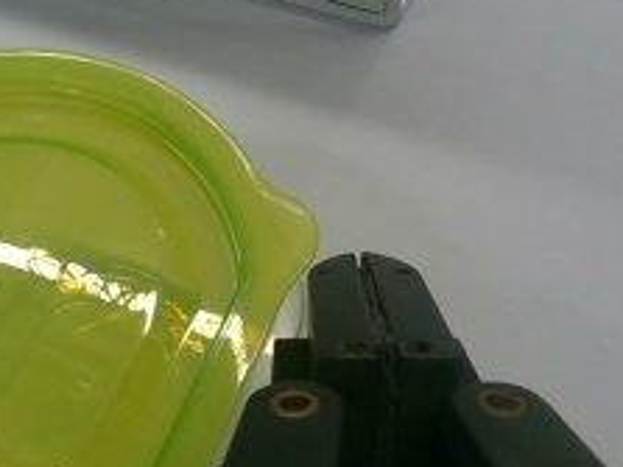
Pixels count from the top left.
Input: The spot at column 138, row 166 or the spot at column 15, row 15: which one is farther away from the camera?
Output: The spot at column 15, row 15.
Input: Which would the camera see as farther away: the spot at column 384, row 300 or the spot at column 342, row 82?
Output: The spot at column 342, row 82.
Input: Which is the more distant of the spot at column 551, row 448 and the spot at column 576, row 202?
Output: The spot at column 576, row 202.
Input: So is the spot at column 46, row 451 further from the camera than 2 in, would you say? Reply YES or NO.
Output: YES.
